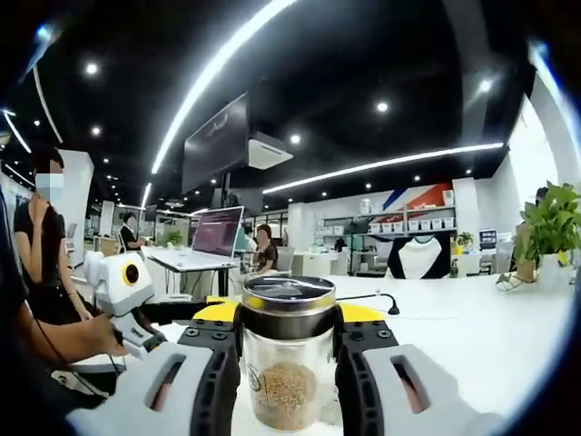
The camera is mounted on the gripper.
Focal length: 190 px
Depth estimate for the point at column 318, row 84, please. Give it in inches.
The camera is 82.0in from the point at column 318, row 84.

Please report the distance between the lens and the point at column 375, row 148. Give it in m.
The camera is 3.525m from the point at column 375, row 148.

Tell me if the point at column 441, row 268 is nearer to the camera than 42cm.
no

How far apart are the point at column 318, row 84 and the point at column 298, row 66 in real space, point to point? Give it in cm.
Around 40.9cm, point to point.

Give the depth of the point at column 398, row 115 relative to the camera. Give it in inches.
Looks like 96.1in.

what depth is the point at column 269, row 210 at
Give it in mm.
The point at column 269, row 210 sits about 6355mm away.

